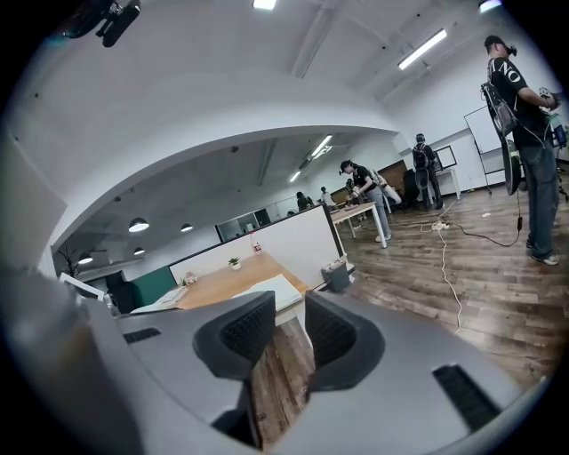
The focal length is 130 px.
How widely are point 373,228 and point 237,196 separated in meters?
4.80

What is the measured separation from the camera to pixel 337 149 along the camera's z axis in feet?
15.24

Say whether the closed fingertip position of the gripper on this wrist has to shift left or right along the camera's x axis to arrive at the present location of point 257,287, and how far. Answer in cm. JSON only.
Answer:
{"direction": "left", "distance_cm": 11.1}

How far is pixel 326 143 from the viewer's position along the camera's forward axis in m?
4.01

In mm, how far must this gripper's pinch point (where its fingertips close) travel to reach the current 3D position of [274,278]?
445

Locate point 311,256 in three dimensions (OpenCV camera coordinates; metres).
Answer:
(0.260, 0.337, 1.469)

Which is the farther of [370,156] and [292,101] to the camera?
[370,156]

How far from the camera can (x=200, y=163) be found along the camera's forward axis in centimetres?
325.0

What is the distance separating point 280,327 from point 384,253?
166.1 cm

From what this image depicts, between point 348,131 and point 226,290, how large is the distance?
3.00 metres

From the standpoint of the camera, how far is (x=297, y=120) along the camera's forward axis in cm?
164.6

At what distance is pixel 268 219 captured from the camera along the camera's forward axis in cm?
529.7

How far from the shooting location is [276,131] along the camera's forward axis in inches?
63.47

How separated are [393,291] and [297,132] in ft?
7.60

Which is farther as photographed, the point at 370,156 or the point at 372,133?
the point at 370,156

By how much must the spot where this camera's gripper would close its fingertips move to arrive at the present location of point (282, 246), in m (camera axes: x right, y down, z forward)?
(-0.054, 0.157, 1.262)

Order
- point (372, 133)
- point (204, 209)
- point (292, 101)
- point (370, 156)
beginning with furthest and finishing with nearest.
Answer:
point (204, 209)
point (370, 156)
point (372, 133)
point (292, 101)

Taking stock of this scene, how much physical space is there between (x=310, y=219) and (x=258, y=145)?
3.44 meters

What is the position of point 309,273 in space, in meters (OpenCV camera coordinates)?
(0.242, 0.530, 1.458)

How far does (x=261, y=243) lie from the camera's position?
1.30 meters

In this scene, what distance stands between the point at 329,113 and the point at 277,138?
2.06 meters

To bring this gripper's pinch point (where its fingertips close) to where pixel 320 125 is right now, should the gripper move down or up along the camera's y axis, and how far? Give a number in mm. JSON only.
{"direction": "up", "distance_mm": 1608}

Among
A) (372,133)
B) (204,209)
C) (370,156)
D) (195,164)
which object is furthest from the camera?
(204,209)

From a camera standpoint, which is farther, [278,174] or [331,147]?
[278,174]

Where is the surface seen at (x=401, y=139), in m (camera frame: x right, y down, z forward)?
(3.059, -2.362, 2.611)

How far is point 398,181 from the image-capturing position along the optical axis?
326.0cm

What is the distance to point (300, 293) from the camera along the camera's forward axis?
350 millimetres
